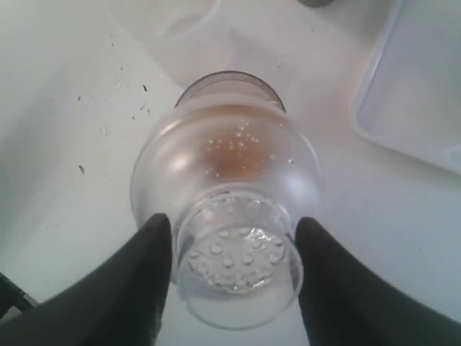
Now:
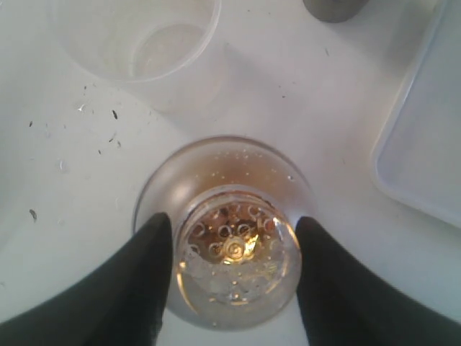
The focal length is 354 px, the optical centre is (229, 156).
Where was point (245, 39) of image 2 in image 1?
[246, 24]
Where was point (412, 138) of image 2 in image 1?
[385, 94]
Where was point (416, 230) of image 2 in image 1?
[392, 169]
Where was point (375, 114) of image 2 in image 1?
[353, 76]
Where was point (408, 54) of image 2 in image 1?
[378, 28]
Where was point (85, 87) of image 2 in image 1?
[121, 68]
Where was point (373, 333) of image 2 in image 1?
on the gripper
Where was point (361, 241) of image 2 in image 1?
[347, 180]
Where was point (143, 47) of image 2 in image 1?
[166, 34]
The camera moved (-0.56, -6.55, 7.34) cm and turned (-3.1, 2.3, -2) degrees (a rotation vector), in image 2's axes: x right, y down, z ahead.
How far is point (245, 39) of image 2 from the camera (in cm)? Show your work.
Same point in image 1: (246, 24)
Lens distortion: small
With the camera's turn undone = (246, 24) rotated by (3.1, -2.3, 2) degrees = (237, 2)
Shift in y = 2 - 39 = -37 px
Pixels from centre = 2 - 156 = -154 px
Depth = (focal length · move down - pixels from centre · move ahead) / shift = (354 · (-6.55) - (-154) · 7.34) / (-37) = (-2318.7 - (-1130.36)) / (-37) = -1188.34 / (-37) = 32.1 cm
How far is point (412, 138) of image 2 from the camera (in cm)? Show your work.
Same point in image 1: (385, 94)
Lens distortion: small
With the camera's turn undone = (385, 94) rotated by (3.1, -2.3, 2) degrees = (372, 81)
Shift in y = 81 - 138 = -57 px
Pixels from centre = 81 - 156 = -75 px
Depth = (focal length · move down - pixels from centre · move ahead) / shift = (354 · (-6.55) - (-75) · 7.34) / (-57) = (-2318.7 - (-550.5)) / (-57) = -1768.2 / (-57) = 31.0 cm
